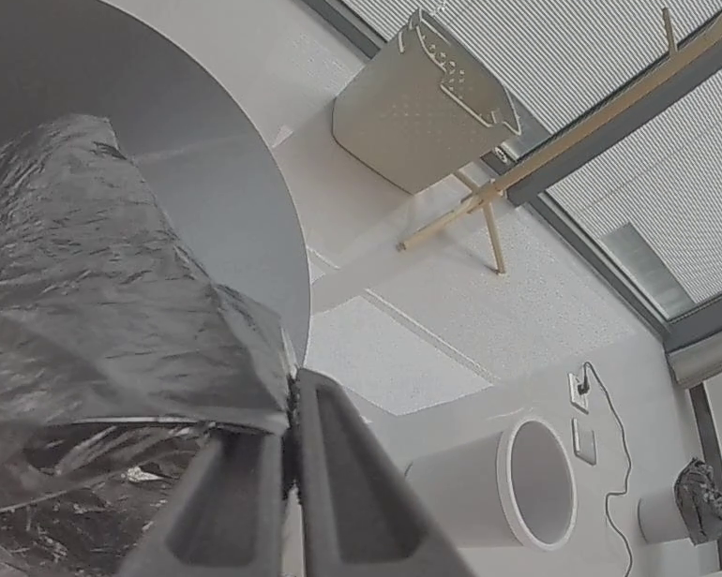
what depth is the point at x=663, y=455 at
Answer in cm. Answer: 197.9 cm
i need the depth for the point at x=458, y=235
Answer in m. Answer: 1.454 m
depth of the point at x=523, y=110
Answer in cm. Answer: 169.8 cm
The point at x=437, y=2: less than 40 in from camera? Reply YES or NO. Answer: NO
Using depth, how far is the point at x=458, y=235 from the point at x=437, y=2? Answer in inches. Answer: 30.2 in
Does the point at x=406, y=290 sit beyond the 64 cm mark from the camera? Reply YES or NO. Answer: YES
